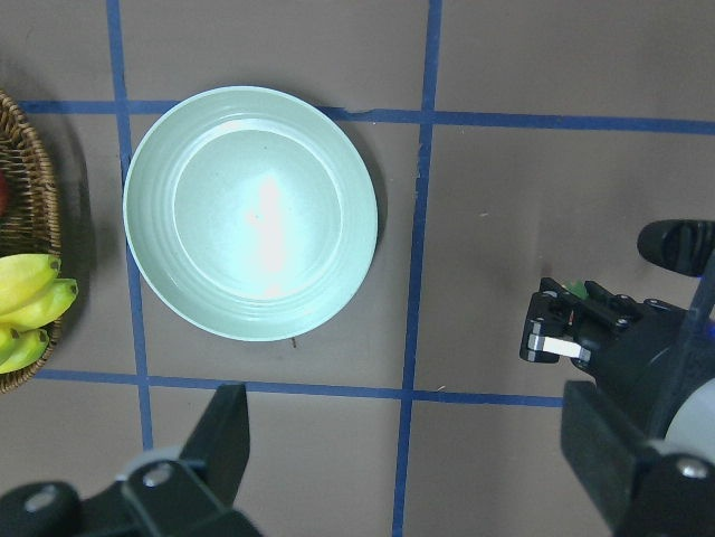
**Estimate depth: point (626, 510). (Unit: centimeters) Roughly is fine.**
10 centimetres

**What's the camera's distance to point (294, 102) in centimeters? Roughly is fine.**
38 centimetres

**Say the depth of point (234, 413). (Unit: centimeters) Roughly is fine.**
13 centimetres

